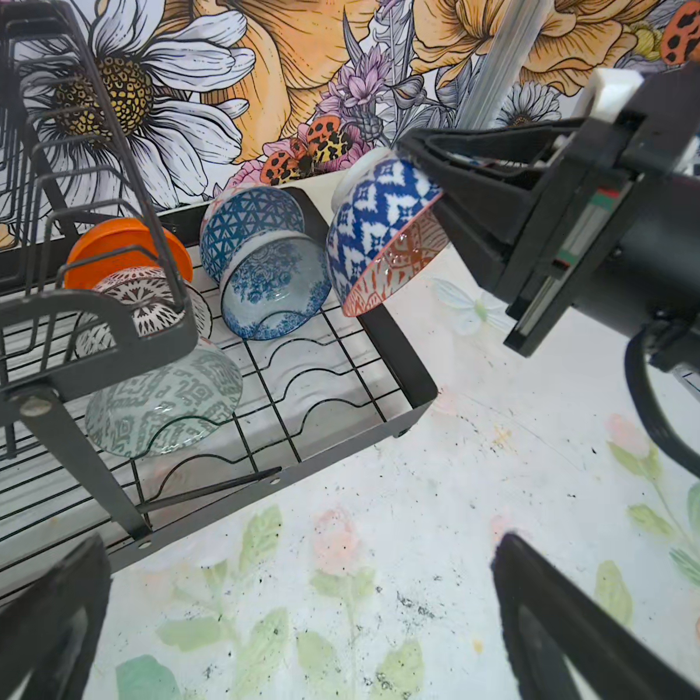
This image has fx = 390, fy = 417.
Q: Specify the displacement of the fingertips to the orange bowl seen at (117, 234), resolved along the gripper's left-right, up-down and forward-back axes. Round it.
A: Go 16 cm left, 1 cm up and 29 cm forward.
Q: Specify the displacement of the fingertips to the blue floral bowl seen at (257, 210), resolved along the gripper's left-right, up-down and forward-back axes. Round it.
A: Go 4 cm left, 2 cm up and 33 cm forward.
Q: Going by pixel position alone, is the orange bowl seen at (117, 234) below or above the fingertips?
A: The orange bowl seen at (117, 234) appears above the fingertips in the photo.
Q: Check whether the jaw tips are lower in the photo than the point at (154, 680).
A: No.
